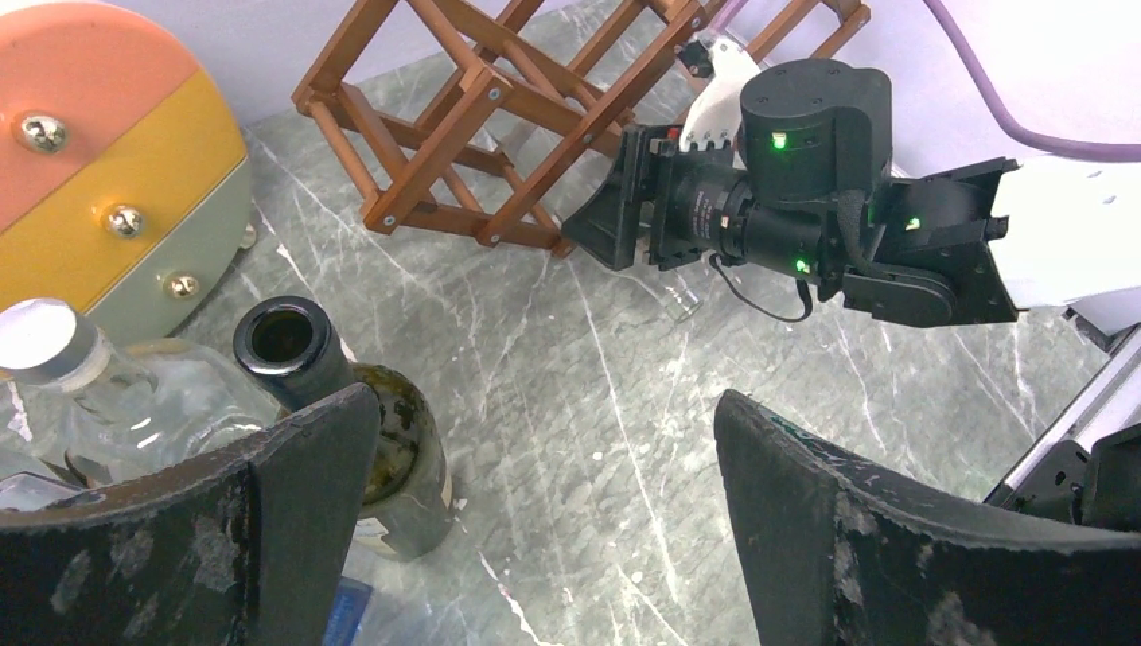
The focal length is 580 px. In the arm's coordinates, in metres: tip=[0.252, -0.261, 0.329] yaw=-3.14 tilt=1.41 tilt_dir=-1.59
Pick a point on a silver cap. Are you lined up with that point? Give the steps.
Silver cap: at (49, 337)
Spot straight below the gripper: (508, 566)
Error right in the image ≈ -0.195 m
Error up in the image ≈ 0.050 m
Image right, in the arm's axes = (cos(yaw), sin(yaw)) = (cos(-3.14), sin(-3.14)) = (-1.000, -0.002)
Image up, in the arm's axes = (-sin(yaw), cos(yaw)) = (0.002, -1.000)
Move = error right · image right + error up · image up = -0.195 · (-1.000, -0.002) + 0.050 · (0.002, -1.000) = (0.195, -0.050) m
Goal = tip + move = (0.252, -0.261) + (0.195, -0.050) = (0.447, -0.311) m
Length of the move = √(0.195² + (-0.050)²) = 0.201 m
Lined up (within 0.02 m)? 0.201 ≥ 0.02, so no
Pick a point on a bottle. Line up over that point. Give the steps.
Bottle: at (287, 342)
Spot straight below the gripper: (508, 566)
Error right in the image ≈ -0.081 m
Error up in the image ≈ 0.028 m
Image right, in the arm's axes = (cos(yaw), sin(yaw)) = (cos(-3.14), sin(-3.14)) = (-1.000, -0.002)
Image up, in the arm's axes = (-sin(yaw), cos(yaw)) = (0.002, -1.000)
Move = error right · image right + error up · image up = -0.081 · (-1.000, -0.002) + 0.028 · (0.002, -1.000) = (0.081, -0.028) m
Goal = tip + move = (0.252, -0.261) + (0.081, -0.028) = (0.333, -0.289) m
Length of the move = √(0.081² + (-0.028)²) = 0.086 m
Lined up already (within 0.02 m)? 0.086 ≥ 0.02, so no
